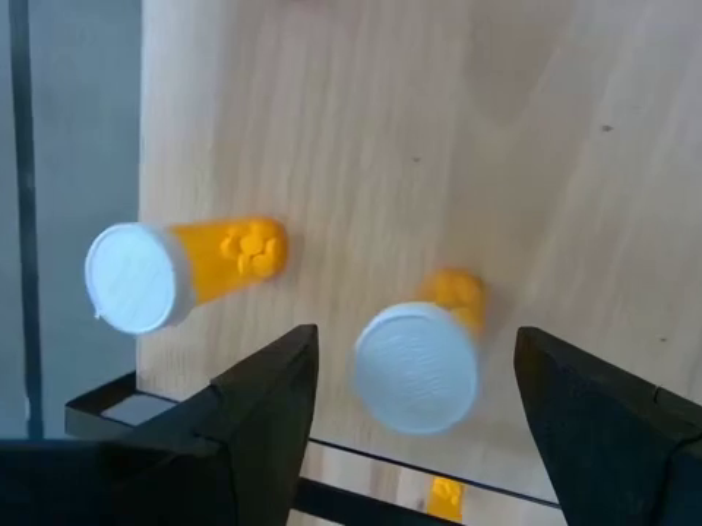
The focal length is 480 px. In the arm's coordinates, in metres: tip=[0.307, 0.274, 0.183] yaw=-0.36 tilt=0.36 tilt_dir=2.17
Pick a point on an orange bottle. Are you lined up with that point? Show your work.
Orange bottle: at (416, 364)
Where the gripper would land: (427, 349)
Gap right in the image ~ 0.002 m
Gap up in the image ~ 0.003 m
Image right, in the arm's axes = (cos(yaw), sin(yaw)) = (cos(-0.36), sin(-0.36)) = (0.936, -0.352)
Image up, in the arm's axes = (-sin(yaw), cos(yaw)) = (0.352, 0.936)
Move = gap right * image right + gap up * image up = 0.002 * (0.936, -0.352) + 0.003 * (0.352, 0.936) = (0.003, 0.002) m
New position = tip + move = (0.307, 0.274) + (0.003, 0.002) = (0.310, 0.276) m
Distance to move = sqrt(0.003**2 + 0.002**2) = 0.004 m
Lined up (within 0.02 m)? 0.004 < 0.02, so yes
